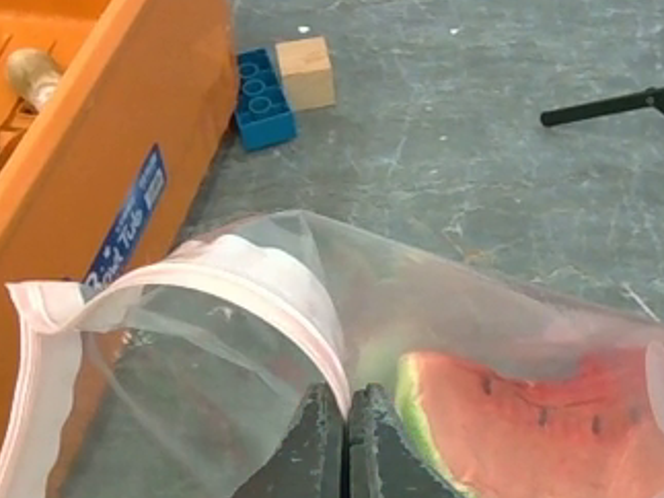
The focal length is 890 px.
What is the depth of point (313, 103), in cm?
53.1
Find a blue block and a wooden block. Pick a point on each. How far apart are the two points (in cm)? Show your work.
Blue block: at (262, 112), depth: about 50.7 cm
Wooden block: at (305, 60), depth: about 51.4 cm
Gap in the image plane: about 4.0 cm
Depth gap = 51.4 - 50.7 = 0.7 cm
Total distance = sqrt(gap in the image plane^2 + depth gap^2) = sqrt(4.0^2 + 0.7^2) = 4.1 cm
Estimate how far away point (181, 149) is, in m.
0.427
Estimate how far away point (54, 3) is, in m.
0.549
